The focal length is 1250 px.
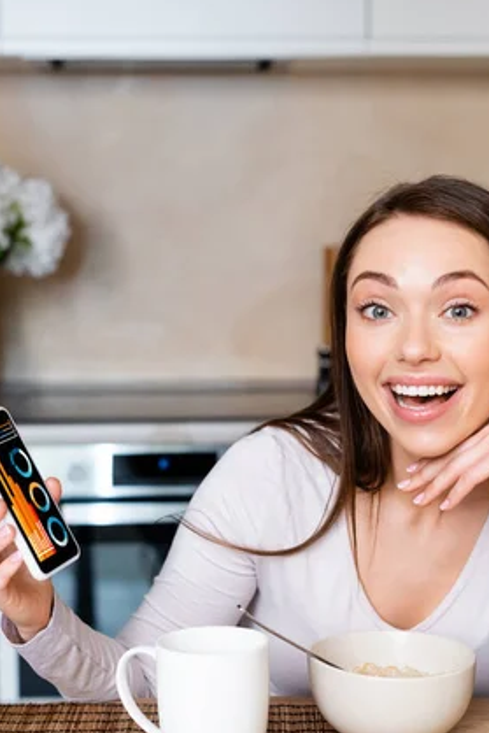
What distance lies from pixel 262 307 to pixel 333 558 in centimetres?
143

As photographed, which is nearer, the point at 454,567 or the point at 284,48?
the point at 454,567

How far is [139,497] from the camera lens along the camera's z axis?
2.24 metres

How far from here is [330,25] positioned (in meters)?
2.40

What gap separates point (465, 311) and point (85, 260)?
1.59 metres

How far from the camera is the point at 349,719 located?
974mm

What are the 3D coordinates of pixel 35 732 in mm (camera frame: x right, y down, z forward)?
(-170, 298, 1023)

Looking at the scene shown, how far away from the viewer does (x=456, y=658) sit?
1.05 m

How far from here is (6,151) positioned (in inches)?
108

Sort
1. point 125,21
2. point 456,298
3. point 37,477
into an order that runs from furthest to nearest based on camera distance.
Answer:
point 125,21 > point 456,298 > point 37,477

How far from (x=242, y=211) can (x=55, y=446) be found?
0.79m

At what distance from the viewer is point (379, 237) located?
1.32m

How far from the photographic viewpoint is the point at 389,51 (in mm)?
2408

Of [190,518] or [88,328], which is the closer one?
[190,518]

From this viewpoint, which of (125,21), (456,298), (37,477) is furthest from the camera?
(125,21)

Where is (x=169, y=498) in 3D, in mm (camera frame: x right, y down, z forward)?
(-136, 238, 2253)

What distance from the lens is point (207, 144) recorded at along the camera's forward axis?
2.75m

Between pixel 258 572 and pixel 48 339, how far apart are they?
4.79 feet

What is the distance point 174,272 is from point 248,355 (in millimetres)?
245

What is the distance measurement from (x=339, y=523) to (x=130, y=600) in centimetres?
98

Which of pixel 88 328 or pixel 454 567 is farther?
pixel 88 328

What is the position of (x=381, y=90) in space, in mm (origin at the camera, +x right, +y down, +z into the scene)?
(301, -608, 2745)

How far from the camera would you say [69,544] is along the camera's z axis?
3.40ft
